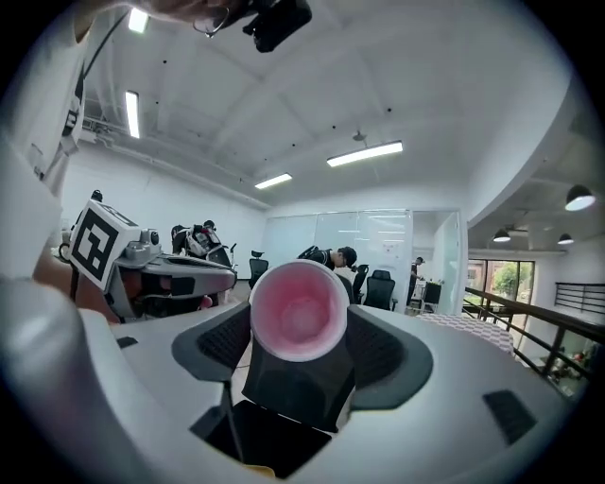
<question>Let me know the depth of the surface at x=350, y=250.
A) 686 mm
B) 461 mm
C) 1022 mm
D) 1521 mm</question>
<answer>D)</answer>
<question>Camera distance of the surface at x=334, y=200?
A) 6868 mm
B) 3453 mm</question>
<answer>B)</answer>
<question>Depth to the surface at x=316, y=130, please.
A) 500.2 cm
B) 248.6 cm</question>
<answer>B)</answer>
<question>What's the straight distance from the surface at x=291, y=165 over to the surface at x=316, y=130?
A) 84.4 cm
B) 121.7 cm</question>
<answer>B)</answer>
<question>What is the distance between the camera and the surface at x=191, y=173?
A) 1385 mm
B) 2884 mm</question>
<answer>B)</answer>
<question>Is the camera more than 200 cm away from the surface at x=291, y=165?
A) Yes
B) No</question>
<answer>A)</answer>
